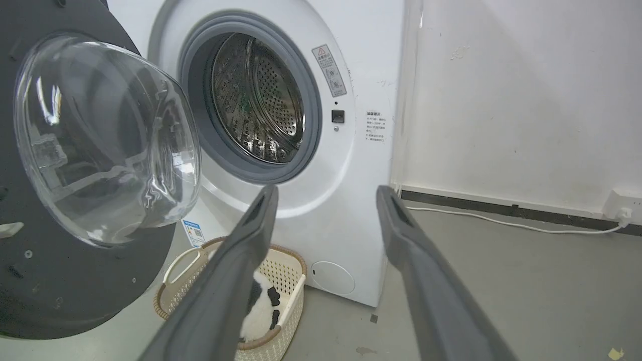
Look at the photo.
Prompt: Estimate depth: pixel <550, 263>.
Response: 69.0 cm

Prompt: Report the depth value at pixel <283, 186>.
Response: 54.3 cm

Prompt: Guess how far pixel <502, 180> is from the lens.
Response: 83.5 cm

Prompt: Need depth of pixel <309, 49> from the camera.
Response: 39.0 cm

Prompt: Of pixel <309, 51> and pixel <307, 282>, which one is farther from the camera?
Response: pixel <307, 282>

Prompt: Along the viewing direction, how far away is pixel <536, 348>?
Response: 50.4 cm

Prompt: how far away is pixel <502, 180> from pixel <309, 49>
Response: 81.6 cm

